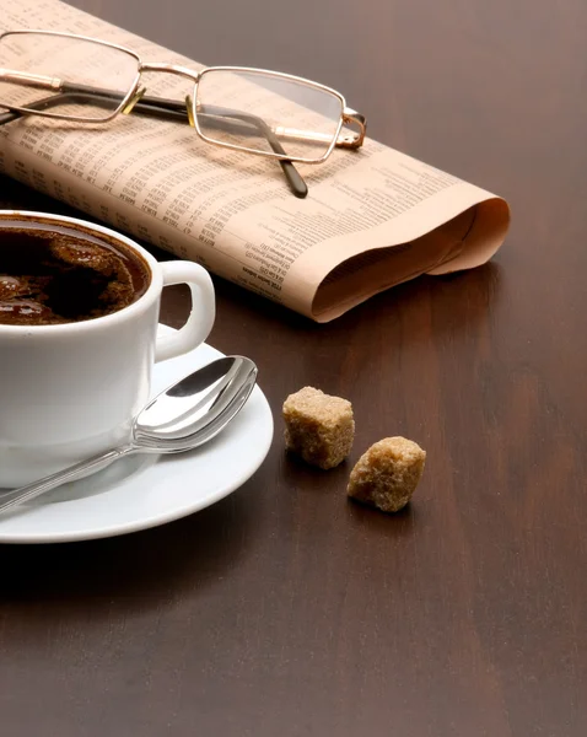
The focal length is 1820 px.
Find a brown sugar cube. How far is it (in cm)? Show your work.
Position in the image: (318, 426)
Opposite edges: (297, 392), (339, 462)
Apparent size = √((339 - 297)² + (462 - 392)²) = 82 px
Real size ≈ 2.0 cm
Distance = focal length × real size / apparent size = 1820 × 2.0 / 82 = 44.4 cm
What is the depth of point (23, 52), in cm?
62.5
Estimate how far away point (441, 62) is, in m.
0.785
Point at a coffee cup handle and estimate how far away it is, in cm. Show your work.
Position in the image: (197, 311)
Opposite edges: (181, 354), (194, 263)
Apparent size = √((194 - 181)² + (354 - 263)²) = 92 px
Real size ≈ 2.2 cm
Distance = focal length × real size / apparent size = 1820 × 2.2 / 92 = 43.5 cm
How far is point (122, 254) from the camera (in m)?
0.432
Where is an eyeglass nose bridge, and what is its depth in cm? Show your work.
Position in the image: (166, 70)
Opposite edges: (135, 87), (198, 81)
Apparent size = √((198 - 135)² + (87 - 81)²) = 63 px
Real size ≈ 2.1 cm
Distance = focal length × real size / apparent size = 1820 × 2.1 / 63 = 60.7 cm
